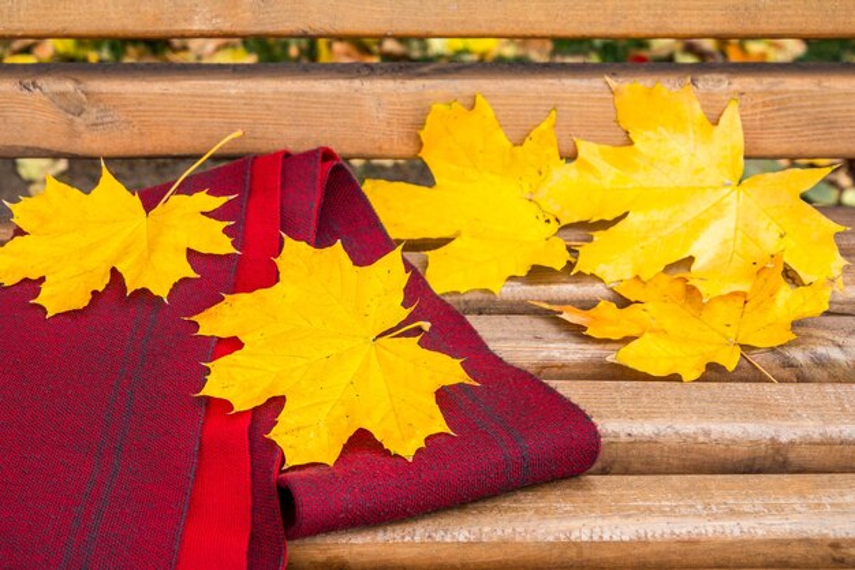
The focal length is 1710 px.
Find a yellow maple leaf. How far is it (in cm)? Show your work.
Pixel: (689, 198)
Endpoints: (555, 168), (844, 261)
Size in the image = sqrt((844 - 555)**2 + (261 - 168)**2) = 304 px
Actual size ~ 19.4 cm
Depth = focal length * actual size / size in the image = 1710 * 19.4 / 304 = 109.1 cm
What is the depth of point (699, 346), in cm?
98.8
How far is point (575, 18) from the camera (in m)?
1.170
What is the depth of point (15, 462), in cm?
86.4
